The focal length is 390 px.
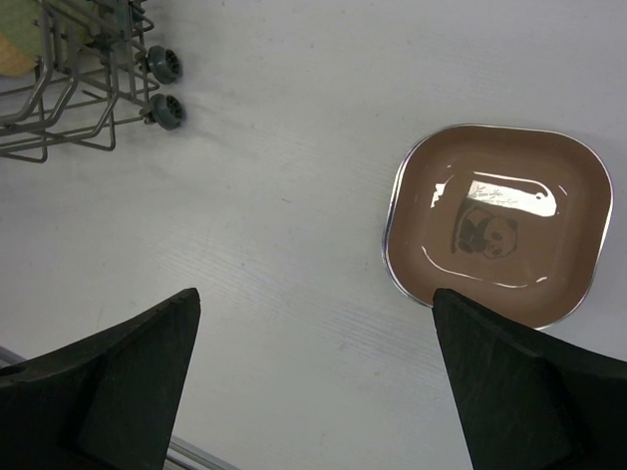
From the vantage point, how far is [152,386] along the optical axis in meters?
0.11

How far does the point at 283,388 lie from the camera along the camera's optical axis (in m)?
0.38

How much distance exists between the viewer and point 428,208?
330 millimetres

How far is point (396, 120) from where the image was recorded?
35.0 centimetres

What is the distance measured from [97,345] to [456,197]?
294 mm

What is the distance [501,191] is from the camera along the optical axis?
0.31 m

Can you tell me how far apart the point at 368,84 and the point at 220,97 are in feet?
0.48

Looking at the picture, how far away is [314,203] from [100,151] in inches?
9.94

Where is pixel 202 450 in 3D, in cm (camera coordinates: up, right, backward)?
(-22.1, -11.3, -39.9)

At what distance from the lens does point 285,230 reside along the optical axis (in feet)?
1.23

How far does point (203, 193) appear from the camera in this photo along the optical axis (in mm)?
399

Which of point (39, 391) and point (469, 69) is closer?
point (39, 391)

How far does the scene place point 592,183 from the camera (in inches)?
10.51

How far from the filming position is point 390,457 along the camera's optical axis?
0.35 metres

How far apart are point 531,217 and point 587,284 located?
0.208 ft

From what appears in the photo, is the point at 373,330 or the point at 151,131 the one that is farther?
the point at 151,131

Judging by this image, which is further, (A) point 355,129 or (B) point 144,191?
(B) point 144,191

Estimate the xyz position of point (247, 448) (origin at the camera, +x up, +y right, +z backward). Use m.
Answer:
(-0.212, -0.065, -0.386)

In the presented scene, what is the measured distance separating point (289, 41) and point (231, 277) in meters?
0.24

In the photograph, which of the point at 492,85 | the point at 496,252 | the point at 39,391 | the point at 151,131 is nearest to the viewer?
the point at 39,391

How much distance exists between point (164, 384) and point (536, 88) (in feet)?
1.15

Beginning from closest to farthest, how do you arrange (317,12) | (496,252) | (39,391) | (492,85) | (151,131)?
(39,391) → (496,252) → (492,85) → (317,12) → (151,131)

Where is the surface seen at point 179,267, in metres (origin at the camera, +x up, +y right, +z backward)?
(-0.034, -0.138, -0.406)
